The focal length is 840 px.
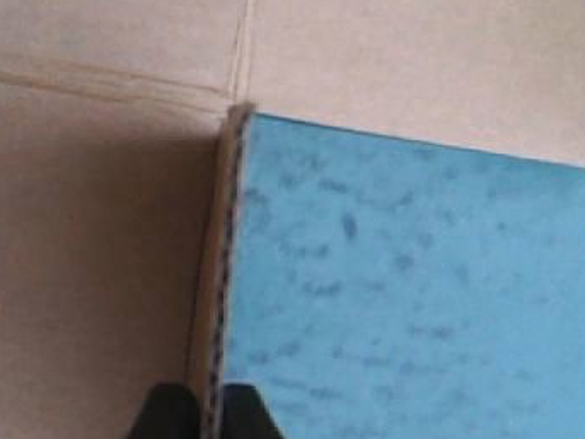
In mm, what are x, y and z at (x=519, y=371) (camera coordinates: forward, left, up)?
(207, -53, -36)

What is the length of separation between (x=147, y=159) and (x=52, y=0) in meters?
0.04

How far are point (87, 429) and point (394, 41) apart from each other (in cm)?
10.5

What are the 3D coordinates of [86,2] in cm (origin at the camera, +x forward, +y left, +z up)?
(16.2, 4.0, 4.2)

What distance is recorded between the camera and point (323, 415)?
188 mm

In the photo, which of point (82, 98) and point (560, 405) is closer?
point (82, 98)

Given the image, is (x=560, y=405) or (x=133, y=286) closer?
(x=133, y=286)

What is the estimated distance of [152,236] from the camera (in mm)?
171

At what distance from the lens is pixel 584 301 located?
8.31 inches

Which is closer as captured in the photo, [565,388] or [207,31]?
[207,31]

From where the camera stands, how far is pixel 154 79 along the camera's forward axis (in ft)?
0.55

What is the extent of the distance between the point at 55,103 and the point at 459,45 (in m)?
0.09

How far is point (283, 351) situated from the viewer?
18.2 centimetres

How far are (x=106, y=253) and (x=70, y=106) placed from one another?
0.03m

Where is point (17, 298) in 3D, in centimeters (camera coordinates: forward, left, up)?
(16.3, 5.4, -1.6)

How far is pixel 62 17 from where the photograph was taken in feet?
0.53

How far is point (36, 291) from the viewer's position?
16.3cm

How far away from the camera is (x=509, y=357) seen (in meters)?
0.20

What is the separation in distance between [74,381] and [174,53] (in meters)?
0.07

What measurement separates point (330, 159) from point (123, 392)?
0.07 meters

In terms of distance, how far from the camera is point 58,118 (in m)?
0.16
